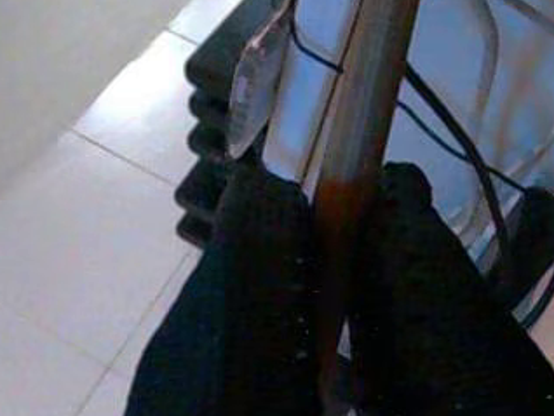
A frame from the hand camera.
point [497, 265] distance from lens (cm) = 50
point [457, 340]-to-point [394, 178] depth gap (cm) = 3
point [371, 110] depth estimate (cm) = 9
